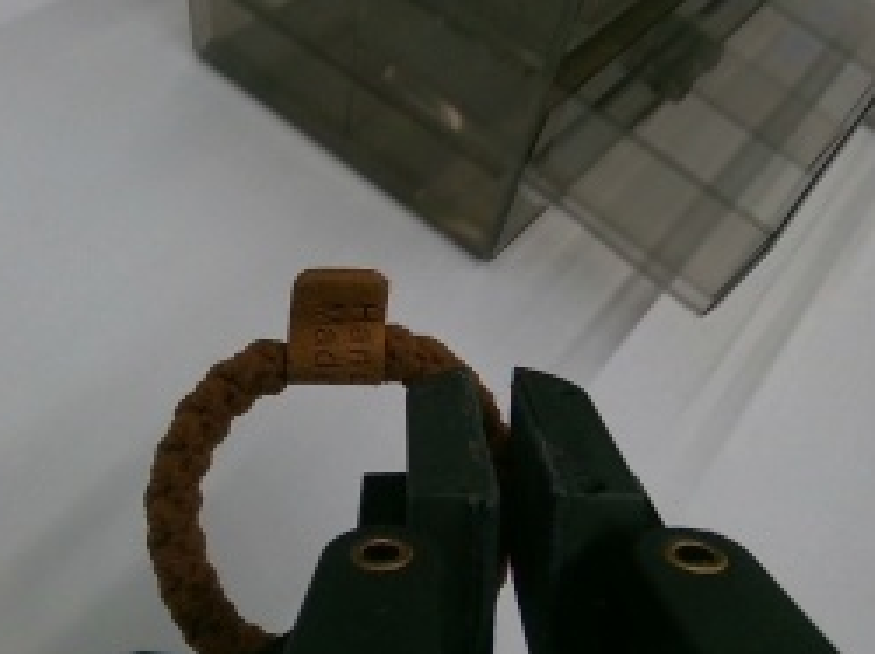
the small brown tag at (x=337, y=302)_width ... 1.2 centimeters
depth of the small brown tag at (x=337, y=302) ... 10.3 centimeters
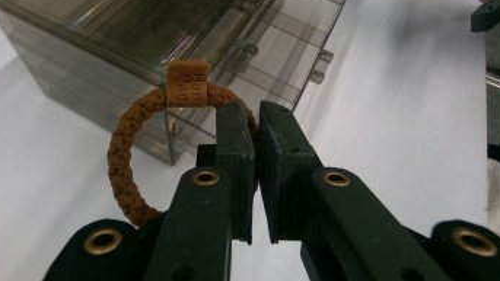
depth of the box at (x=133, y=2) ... 24.4 centimeters
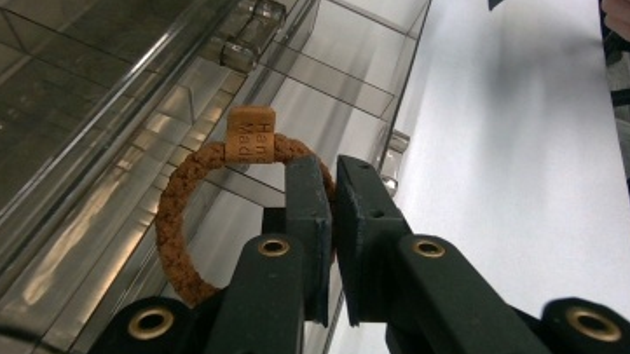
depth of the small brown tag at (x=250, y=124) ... 10.1 centimeters
